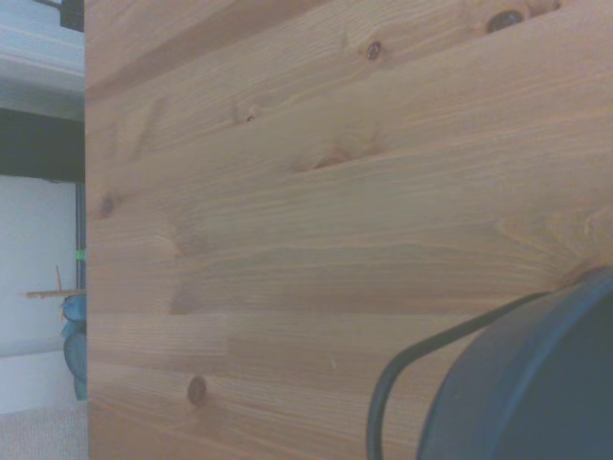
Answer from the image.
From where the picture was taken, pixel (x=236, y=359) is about 42.3cm away.
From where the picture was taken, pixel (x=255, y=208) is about 41.3cm away.
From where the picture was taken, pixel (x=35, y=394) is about 193.5cm away.
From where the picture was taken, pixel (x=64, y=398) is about 198.9cm away.
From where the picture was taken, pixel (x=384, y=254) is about 33.2cm away.
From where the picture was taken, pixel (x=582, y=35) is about 26.0cm away.
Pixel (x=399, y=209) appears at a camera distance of 32.5cm.
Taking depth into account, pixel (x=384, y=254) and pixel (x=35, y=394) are 191.8cm apart.
